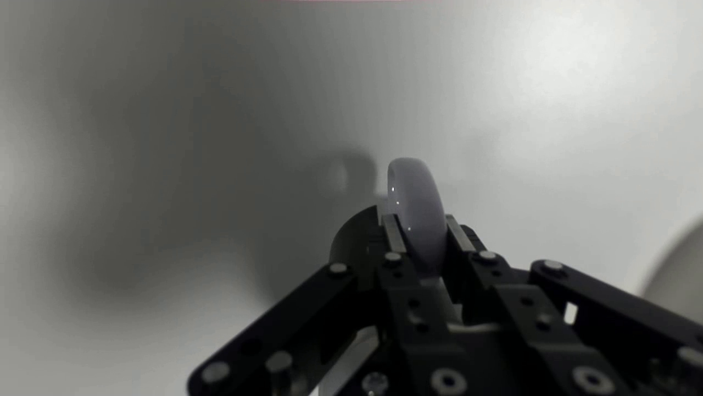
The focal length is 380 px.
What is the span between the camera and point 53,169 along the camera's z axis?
259mm

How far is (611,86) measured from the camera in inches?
8.71

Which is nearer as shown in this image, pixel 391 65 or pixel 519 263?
pixel 391 65

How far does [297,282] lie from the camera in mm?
276

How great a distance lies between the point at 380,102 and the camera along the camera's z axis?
23.2 cm

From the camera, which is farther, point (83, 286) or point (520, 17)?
point (83, 286)

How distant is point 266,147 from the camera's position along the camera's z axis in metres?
0.245

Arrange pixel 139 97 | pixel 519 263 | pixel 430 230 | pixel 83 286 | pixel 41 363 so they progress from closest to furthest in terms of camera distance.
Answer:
1. pixel 430 230
2. pixel 139 97
3. pixel 519 263
4. pixel 83 286
5. pixel 41 363

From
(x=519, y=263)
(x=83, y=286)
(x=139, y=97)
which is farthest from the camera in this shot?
(x=83, y=286)

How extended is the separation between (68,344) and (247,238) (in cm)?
18.5

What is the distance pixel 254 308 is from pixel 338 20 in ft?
0.685

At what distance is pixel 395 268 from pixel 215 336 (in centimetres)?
22.9

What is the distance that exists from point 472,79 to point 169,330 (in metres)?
0.286

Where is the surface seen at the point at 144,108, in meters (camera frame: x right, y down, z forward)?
(-0.129, -0.058, 0.242)

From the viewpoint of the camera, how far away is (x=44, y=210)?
0.270m

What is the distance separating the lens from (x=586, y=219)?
0.248 meters

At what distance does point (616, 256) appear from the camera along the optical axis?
25.5 centimetres

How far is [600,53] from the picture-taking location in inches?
8.50

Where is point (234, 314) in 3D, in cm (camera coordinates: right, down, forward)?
(-8.5, 9.0, 28.8)

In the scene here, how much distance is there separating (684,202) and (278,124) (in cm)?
26.4

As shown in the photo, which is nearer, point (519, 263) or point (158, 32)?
point (158, 32)

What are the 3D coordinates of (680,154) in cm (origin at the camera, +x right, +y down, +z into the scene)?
(20.6, -2.6, 23.1)

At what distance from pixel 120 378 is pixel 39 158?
18.8cm
